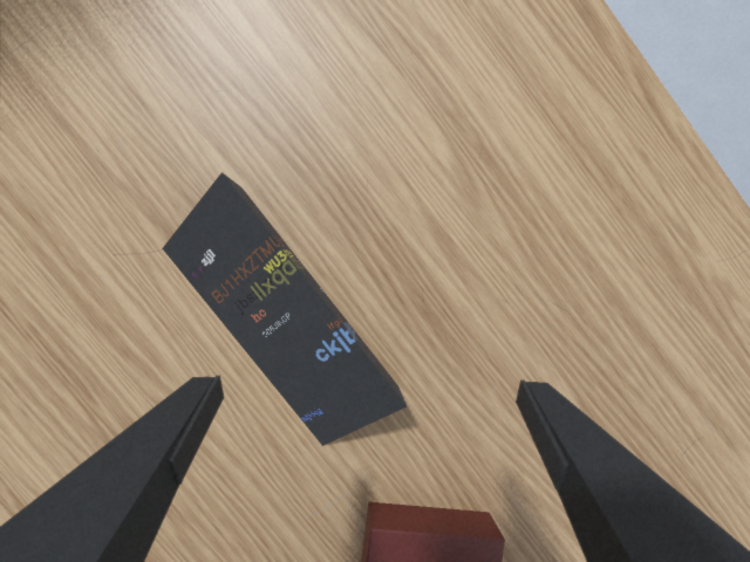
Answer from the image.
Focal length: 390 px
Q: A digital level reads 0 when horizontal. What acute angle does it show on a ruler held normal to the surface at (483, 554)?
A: 90 deg.
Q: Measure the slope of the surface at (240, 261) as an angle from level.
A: 32 deg.
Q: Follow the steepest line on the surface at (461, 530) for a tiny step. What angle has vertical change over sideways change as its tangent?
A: 88 deg.
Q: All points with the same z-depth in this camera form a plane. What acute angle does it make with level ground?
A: 4 deg.
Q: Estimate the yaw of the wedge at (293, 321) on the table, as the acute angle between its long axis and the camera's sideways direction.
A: 52 deg.
